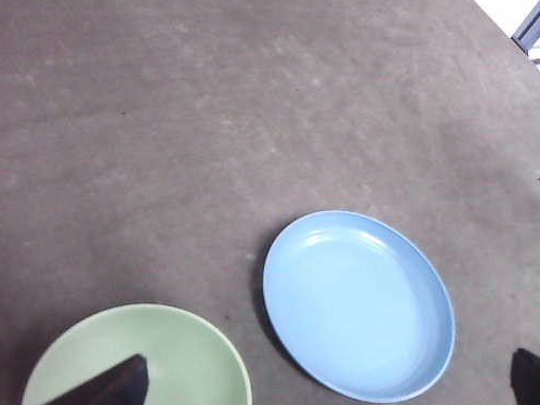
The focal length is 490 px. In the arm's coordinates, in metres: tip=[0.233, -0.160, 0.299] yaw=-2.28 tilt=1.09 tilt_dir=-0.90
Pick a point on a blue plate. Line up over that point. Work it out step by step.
Blue plate: pixel (358, 303)
Where the gripper would land: below the image
Error right in the image ≈ 0.127 m
Error up in the image ≈ 0.213 m
Image right, in the arm's axes = (cos(yaw), sin(yaw)) = (cos(-2.28), sin(-2.28)) = (-0.651, -0.759)
Image up, in the arm's axes = (-sin(yaw), cos(yaw)) = (0.759, -0.651)
Move = error right · image right + error up · image up = 0.127 · (-0.651, -0.759) + 0.213 · (0.759, -0.651) = (0.079, -0.235) m
Goal = tip + move = (0.233, -0.160) + (0.079, -0.235) = (0.312, -0.395) m
Distance to move = √(0.079² + (-0.235)²) = 0.248 m
Lined up before moving (within 0.02 m)? 0.248 ≥ 0.02, so no
